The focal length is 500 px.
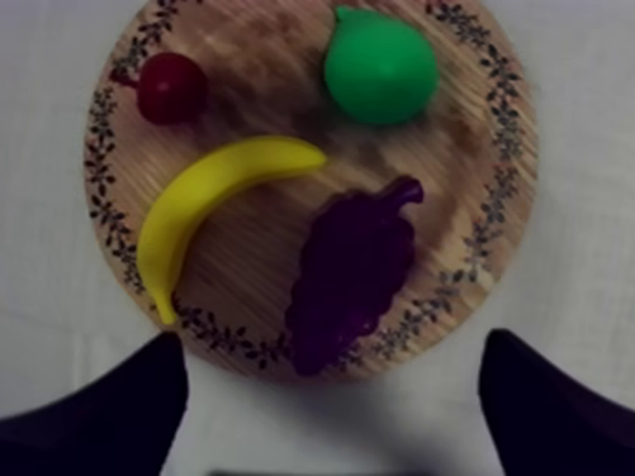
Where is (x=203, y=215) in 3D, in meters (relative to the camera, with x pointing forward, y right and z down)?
(0.299, -0.070, -0.014)

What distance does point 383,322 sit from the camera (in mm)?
299

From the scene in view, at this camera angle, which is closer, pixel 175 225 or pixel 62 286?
pixel 175 225

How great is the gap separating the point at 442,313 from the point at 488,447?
11.6cm

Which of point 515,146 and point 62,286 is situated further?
point 62,286

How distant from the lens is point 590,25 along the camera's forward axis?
0.280 m

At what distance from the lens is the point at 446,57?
0.931ft

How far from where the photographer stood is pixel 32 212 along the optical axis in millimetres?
338

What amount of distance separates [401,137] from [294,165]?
0.068 metres

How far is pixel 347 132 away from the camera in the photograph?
30.5 cm

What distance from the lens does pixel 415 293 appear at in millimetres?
297

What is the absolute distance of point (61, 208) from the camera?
33.5 centimetres

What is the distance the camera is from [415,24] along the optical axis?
287 mm

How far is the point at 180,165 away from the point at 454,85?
18.4 centimetres

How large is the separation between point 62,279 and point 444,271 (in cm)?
27.7

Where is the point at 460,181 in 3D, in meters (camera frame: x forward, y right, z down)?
(0.290, 0.087, -0.034)

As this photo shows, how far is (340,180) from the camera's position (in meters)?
0.308

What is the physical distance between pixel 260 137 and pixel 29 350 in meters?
0.259

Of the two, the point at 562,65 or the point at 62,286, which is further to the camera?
the point at 62,286

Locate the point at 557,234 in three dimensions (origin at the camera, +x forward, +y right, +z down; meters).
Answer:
(0.299, 0.158, -0.002)

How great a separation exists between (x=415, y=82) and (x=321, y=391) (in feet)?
0.686
